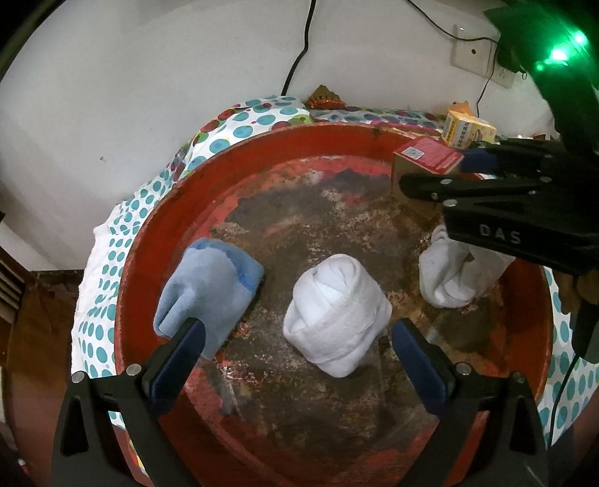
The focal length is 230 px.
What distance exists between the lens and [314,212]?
0.195 metres

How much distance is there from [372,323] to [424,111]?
42.1 cm

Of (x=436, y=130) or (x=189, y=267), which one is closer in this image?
(x=189, y=267)

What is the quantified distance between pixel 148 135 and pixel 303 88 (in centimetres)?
31.5

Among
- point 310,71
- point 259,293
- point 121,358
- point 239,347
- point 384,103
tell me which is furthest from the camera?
point 384,103

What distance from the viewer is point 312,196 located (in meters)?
0.205

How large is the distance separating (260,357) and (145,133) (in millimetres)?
469

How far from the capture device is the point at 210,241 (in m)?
0.141

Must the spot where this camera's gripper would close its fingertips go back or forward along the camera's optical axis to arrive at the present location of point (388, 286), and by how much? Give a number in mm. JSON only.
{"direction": "forward", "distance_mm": 23}

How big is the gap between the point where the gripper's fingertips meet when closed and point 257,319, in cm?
3.2

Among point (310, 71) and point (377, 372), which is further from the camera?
point (310, 71)

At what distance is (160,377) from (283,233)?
0.141 m

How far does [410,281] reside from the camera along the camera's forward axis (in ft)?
0.503

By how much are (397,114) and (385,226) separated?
0.875 ft

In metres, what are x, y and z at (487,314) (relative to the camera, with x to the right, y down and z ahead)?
(0.148, 0.047, 0.130)

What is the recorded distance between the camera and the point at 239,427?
4.20 inches

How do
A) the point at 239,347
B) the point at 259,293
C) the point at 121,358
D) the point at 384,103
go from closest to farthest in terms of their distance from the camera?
1. the point at 121,358
2. the point at 239,347
3. the point at 259,293
4. the point at 384,103

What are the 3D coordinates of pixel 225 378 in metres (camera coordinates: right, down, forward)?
(-0.046, 0.078, 0.125)

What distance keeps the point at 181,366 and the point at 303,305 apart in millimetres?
63

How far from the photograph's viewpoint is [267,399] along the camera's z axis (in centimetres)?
11.7

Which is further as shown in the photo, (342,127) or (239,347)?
(342,127)

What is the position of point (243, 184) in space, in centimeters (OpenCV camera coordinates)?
(-5.5, -7.1, 22.1)

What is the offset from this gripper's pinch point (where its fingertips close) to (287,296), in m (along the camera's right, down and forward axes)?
(-0.007, -0.006, 0.024)

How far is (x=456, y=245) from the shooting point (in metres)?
0.123

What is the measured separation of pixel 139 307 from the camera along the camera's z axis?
13.0cm

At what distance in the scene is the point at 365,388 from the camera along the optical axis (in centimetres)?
11.7

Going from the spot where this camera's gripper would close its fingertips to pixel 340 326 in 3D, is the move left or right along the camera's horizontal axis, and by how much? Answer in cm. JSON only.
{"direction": "right", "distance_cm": 1.9}
